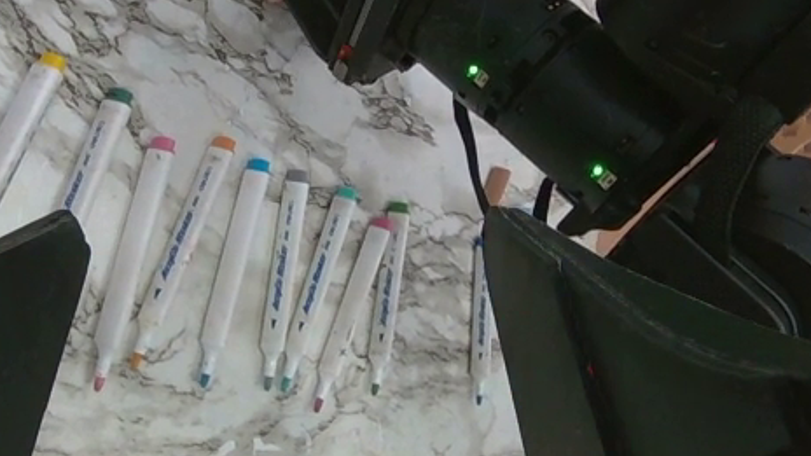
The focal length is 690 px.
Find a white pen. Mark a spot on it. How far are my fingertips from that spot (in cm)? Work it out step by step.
Where the fingertips would meet: pixel (282, 223), depth ≈ 14.9 cm
White pen: pixel (292, 208), depth ≈ 35.5 cm
Ahead = object depth - fingertip depth = 35.5 - 14.9 = 20.6 cm
Right of the fingertips ≈ -0.5 cm
Down from the fingertips ≈ 1.8 cm
Total distance = √(ahead² + right² + down²) = √(20.6² + (-0.5)² + 1.8²) = 20.7 cm
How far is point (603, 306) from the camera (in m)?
0.091
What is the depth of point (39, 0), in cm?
28.2
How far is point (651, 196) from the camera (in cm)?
24.5
